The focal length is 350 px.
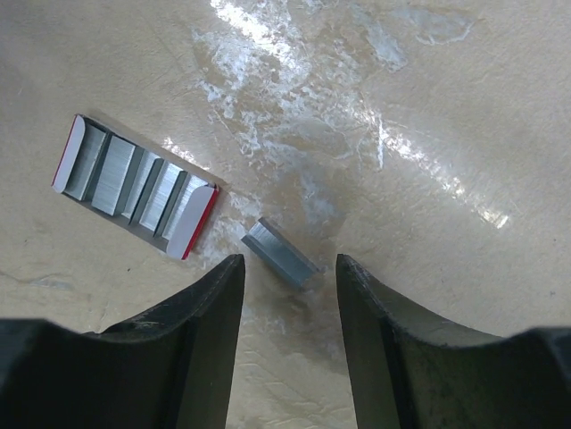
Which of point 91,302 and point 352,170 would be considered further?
point 91,302

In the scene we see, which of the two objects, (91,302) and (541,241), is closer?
(541,241)

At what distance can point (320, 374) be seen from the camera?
0.177 meters

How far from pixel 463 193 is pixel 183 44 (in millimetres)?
139

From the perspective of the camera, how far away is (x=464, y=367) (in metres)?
0.045

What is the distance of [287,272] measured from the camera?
167mm

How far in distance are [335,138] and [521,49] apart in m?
0.080

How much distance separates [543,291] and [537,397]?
15.2cm

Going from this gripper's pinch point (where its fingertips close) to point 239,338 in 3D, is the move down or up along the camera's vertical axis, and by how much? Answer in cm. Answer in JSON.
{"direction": "down", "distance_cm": 4.2}

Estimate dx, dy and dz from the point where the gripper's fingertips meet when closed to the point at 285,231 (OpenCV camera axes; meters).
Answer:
(-0.002, -0.012, 0.016)

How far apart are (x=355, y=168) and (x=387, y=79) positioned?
3.9cm

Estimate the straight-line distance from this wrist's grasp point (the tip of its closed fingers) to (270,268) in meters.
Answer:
0.022

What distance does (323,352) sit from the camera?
0.571ft

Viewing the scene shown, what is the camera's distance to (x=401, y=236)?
0.519ft

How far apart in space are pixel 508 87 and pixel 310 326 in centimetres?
13.6

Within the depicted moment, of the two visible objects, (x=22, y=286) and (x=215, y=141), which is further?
(x=22, y=286)

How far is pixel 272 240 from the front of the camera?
0.163 metres

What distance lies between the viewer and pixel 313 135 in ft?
0.508

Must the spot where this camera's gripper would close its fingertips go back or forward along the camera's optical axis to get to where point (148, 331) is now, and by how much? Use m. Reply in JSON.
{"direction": "back", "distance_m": 0.080}

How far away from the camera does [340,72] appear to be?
0.487 feet

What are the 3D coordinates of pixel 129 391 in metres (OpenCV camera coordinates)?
(-0.025, 0.027, 0.054)

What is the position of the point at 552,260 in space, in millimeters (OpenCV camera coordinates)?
(114, 18, 151)

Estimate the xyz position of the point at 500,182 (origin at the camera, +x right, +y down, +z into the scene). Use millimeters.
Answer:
(88, -16, 148)

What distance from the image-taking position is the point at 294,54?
149mm

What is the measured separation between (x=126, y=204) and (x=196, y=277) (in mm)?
48
